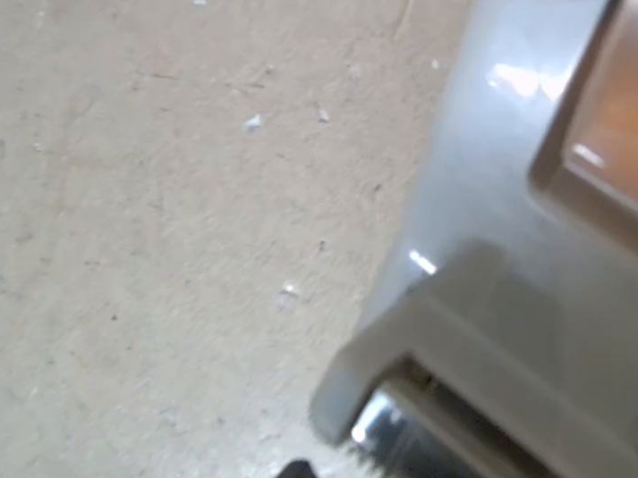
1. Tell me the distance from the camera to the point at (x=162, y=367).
14.4 cm
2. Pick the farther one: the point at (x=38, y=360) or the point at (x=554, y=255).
The point at (x=38, y=360)
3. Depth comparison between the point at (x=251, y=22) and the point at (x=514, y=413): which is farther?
The point at (x=251, y=22)
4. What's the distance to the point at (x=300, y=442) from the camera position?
12.8 cm
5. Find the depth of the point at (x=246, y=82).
12.7 cm
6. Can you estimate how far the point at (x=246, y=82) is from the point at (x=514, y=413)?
8.4 cm
